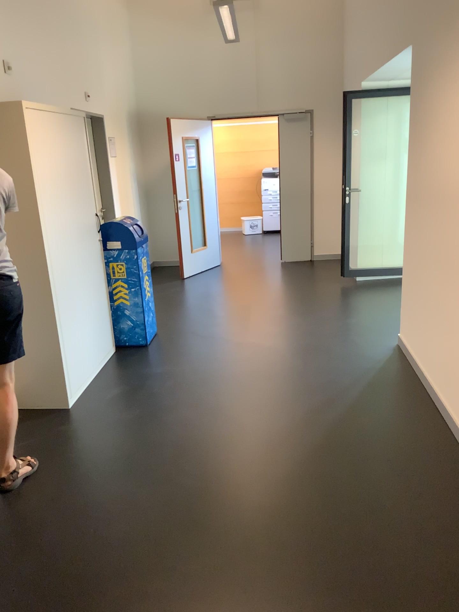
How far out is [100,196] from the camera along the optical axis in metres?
4.02

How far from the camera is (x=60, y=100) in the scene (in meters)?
4.43

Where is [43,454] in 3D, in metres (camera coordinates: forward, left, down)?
(2.81, 1.04, 0.83)

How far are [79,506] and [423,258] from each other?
8.37 feet

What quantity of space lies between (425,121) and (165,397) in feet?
7.88

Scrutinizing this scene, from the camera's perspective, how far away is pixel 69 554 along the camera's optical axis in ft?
6.87

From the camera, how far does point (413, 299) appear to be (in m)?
3.52

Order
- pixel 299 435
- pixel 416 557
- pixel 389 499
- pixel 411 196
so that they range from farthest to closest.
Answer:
pixel 411 196 > pixel 299 435 > pixel 389 499 > pixel 416 557

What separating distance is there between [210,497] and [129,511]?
0.38 m

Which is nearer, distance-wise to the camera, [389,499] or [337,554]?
[337,554]

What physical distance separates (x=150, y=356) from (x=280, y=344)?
41.9 inches

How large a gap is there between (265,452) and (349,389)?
2.92ft

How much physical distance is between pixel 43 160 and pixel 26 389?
1424 millimetres

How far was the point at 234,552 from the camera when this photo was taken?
2.06 metres

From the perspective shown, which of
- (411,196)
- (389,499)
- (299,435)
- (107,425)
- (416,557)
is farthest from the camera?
(411,196)

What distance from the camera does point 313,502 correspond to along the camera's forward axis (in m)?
2.32

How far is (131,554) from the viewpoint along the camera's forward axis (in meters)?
2.07

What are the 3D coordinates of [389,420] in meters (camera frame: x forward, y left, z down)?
(2.93, -0.92, 0.67)

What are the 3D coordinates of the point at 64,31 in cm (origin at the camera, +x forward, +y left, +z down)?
(461, 151, -248)

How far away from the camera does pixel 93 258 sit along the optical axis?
12.9 feet

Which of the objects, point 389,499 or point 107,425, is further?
point 107,425

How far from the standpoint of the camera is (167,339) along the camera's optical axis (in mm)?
4484

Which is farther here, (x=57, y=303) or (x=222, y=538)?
(x=57, y=303)
